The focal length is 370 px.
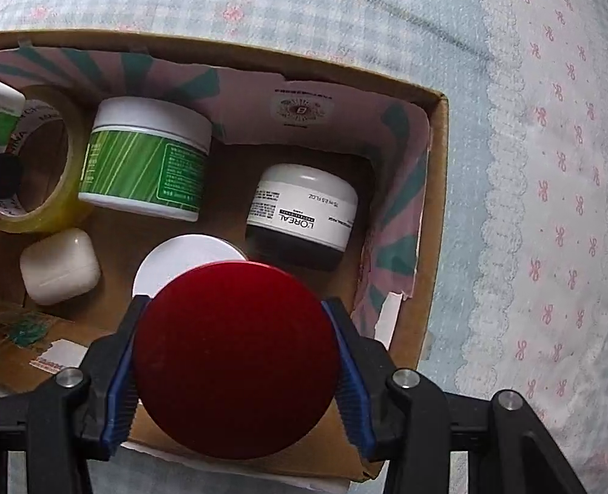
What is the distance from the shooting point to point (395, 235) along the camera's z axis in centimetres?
17.3

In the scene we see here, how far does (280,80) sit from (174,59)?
0.152 feet

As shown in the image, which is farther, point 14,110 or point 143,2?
point 143,2

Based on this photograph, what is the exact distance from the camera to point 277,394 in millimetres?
82

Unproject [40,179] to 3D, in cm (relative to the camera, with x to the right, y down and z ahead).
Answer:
(-18.0, -4.4, 20.8)

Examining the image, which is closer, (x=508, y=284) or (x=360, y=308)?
(x=360, y=308)

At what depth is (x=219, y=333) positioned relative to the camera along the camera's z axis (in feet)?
0.265

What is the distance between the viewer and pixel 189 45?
129mm

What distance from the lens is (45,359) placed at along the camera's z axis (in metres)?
0.149

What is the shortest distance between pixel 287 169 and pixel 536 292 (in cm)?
21.7

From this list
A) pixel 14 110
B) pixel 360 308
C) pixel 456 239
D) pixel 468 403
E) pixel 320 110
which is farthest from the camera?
pixel 456 239

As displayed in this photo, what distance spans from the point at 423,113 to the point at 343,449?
0.150 meters

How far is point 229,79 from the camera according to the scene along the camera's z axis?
0.477 feet

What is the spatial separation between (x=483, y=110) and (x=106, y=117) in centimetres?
25.4

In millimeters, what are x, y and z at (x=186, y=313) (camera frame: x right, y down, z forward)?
(-26, 15, 81)

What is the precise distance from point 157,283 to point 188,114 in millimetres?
88

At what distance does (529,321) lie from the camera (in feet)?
0.815

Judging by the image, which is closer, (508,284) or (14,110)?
(14,110)

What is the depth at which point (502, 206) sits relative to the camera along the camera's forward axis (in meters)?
0.246

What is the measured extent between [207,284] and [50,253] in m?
0.177

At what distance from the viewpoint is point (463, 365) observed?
0.794ft

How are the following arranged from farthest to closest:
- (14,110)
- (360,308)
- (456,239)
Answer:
(456,239) → (360,308) → (14,110)

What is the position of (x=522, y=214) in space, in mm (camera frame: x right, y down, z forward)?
(167, -20, 248)
